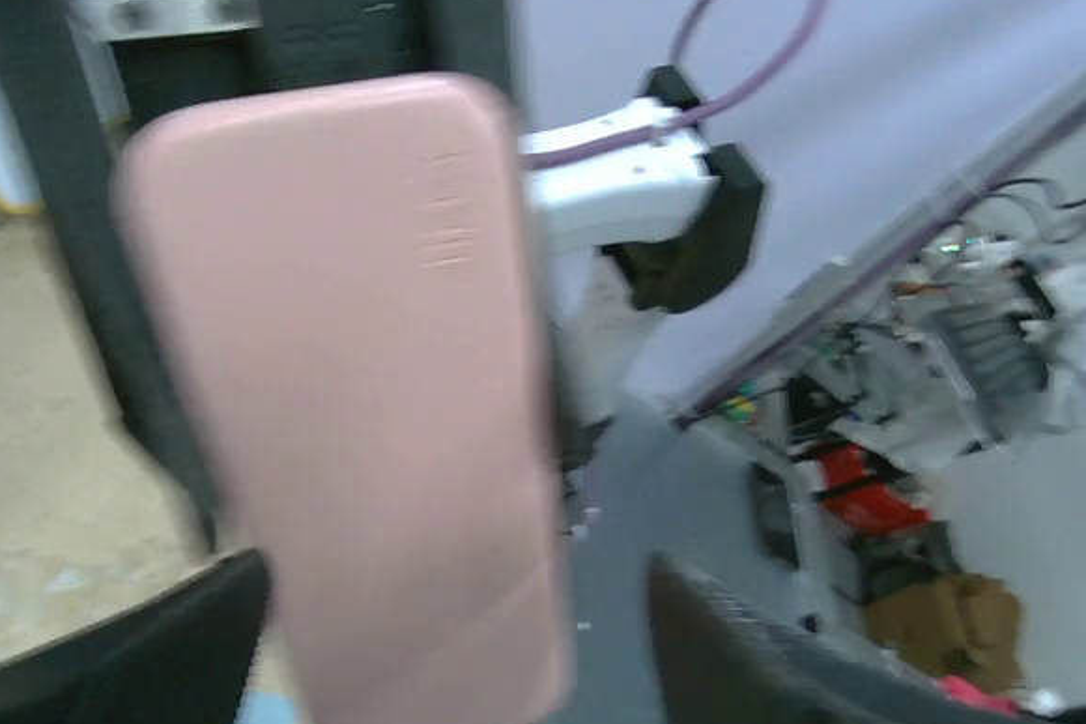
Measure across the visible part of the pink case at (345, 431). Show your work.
Actual size ≈ 6.8 cm
Endpoints: (209, 452), (548, 401)
Size in pixels = √((548 - 209)² + (452 - 401)²) = 343 px
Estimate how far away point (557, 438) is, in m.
0.158
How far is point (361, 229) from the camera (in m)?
0.128
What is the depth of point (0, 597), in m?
0.457
